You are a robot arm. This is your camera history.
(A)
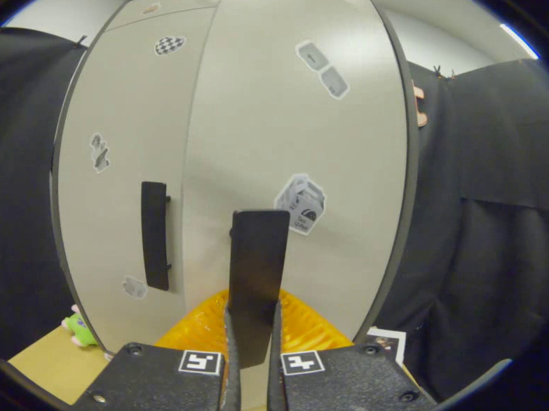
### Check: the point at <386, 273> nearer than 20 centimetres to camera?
No.

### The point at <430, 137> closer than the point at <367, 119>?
No.

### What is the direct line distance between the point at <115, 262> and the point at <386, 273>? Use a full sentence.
In the real scene, the point at <115, 262> and the point at <386, 273> are separated by 39.0 centimetres, point to point.

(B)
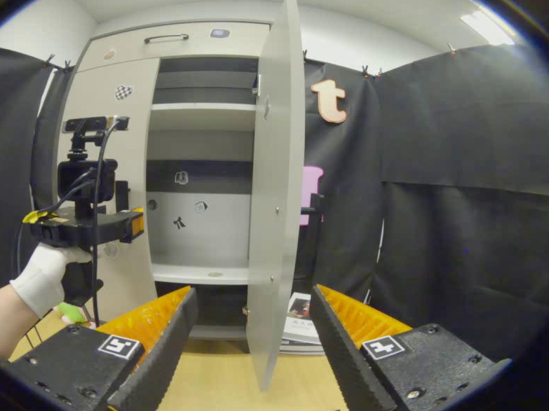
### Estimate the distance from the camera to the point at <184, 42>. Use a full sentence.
The estimated depth of the point at <184, 42> from the camera is 37.7 centimetres.

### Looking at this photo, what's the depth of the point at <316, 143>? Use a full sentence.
The point at <316, 143> lies at roughly 105.3 centimetres from the camera.

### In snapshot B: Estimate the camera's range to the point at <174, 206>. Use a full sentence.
Seen from the camera, the point at <174, 206> lies at a depth of 75.4 centimetres.

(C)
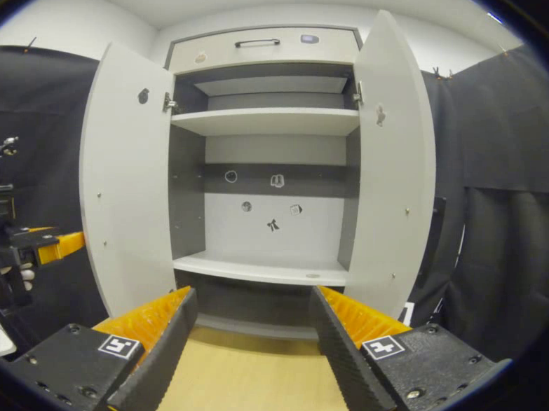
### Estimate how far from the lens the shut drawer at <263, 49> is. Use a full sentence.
The distance from the camera to the shut drawer at <263, 49> is 44.4 centimetres.

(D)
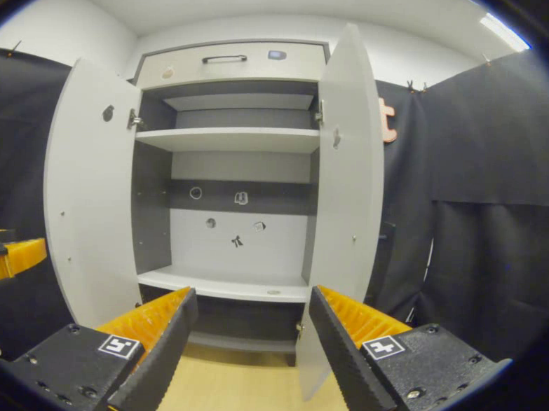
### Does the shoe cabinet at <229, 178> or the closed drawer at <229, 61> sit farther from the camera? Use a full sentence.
Looking at the shoe cabinet at <229, 178> and the closed drawer at <229, 61>, the one further back is the shoe cabinet.

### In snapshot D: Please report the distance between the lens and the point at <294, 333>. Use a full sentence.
The photo places the point at <294, 333> at a depth of 68.7 centimetres.

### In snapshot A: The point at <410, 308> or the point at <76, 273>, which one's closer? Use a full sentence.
Depth-wise, of the point at <76, 273> and the point at <410, 308>, the nearer is the point at <76, 273>.

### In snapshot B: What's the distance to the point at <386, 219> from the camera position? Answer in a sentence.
The distance from the camera to the point at <386, 219> comes out to 115.8 centimetres.

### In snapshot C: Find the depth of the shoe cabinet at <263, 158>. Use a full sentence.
The z-distance from the camera to the shoe cabinet at <263, 158> is 79.8 centimetres.

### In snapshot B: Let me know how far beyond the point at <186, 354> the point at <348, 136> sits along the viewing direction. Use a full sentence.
The point at <348, 136> is more remote from the camera than the point at <186, 354> by 49.2 centimetres.

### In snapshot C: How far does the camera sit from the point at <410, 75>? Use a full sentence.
From the look of it, the point at <410, 75> is 18.9 centimetres from the camera.

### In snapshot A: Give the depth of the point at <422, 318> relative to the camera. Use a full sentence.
Relative to the camera, the point at <422, 318> sits at a depth of 92.8 centimetres.

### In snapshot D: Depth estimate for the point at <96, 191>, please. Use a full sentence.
Looking through the camera, the point at <96, 191> is about 36.3 centimetres away.

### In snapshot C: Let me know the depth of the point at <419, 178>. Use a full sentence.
Relative to the camera, the point at <419, 178> sits at a depth of 21.9 centimetres.

